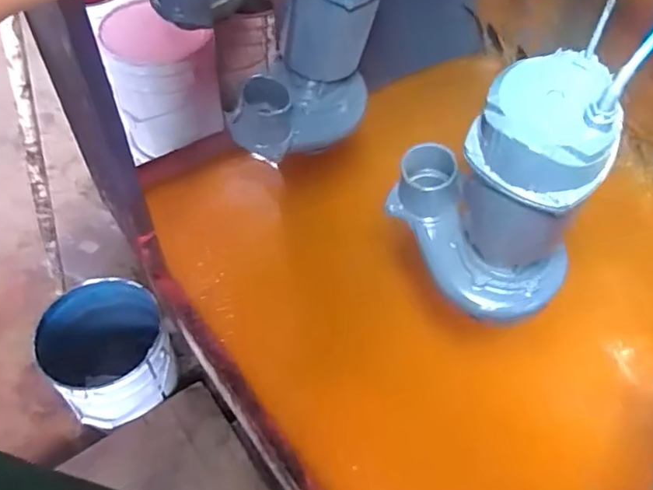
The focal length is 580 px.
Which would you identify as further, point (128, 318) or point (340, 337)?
point (128, 318)

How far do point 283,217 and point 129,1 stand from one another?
806 mm

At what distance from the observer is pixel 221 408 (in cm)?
161.8

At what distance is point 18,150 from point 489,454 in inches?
73.46

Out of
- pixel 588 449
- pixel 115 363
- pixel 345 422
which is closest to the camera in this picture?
pixel 588 449

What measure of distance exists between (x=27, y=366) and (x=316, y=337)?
0.97m

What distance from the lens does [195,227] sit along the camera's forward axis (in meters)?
1.39

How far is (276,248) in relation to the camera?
4.391 feet

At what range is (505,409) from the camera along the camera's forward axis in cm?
120.8

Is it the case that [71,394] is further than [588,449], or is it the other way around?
[71,394]

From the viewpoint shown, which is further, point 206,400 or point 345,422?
point 206,400

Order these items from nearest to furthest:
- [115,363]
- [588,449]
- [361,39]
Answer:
[361,39] → [588,449] → [115,363]

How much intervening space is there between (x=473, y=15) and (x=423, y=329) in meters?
0.92

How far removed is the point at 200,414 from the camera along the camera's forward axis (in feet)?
5.20

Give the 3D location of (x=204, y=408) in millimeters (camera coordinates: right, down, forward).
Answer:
(-320, 437, 1607)

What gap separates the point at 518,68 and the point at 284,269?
0.88 meters

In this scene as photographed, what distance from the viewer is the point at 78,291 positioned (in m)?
1.53

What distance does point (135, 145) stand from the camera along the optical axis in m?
1.71

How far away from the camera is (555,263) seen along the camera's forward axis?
71.1 centimetres

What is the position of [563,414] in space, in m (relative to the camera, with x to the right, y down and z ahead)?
(0.487, 0.347, 1.166)

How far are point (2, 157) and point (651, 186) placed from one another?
7.059 feet

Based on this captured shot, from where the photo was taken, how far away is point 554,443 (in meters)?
1.15

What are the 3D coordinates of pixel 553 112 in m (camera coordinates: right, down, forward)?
(0.199, -0.116, 0.493)
